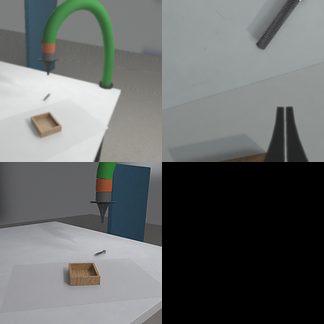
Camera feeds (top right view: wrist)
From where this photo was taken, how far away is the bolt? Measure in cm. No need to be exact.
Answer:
26 cm
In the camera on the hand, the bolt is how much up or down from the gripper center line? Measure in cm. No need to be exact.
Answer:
1 cm up
